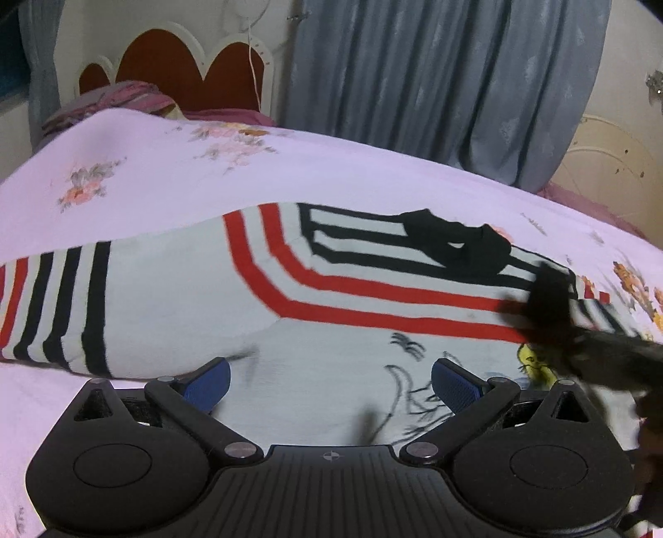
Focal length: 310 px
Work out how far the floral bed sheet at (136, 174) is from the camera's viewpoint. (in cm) 36.9cm
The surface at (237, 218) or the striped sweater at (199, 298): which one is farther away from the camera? the surface at (237, 218)
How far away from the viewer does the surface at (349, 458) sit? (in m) 0.060m
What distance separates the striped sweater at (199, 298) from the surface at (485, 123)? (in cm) 160.6cm
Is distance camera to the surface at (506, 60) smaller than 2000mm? yes
